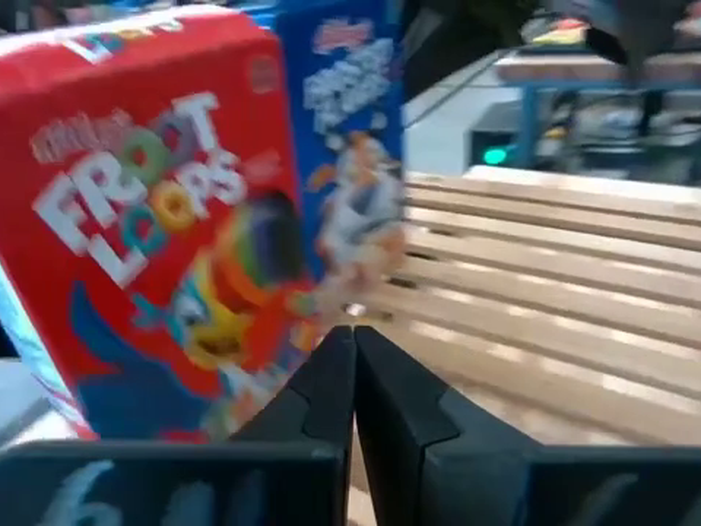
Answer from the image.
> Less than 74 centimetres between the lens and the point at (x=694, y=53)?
No.
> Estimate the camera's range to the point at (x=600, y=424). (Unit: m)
0.152 metres.
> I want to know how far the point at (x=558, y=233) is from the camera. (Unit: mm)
253 millimetres.
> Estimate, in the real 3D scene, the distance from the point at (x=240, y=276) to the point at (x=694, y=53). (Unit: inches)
62.9 inches.
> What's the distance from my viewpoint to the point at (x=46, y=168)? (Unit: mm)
75 millimetres.
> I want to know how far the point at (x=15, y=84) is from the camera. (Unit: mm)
71 millimetres.
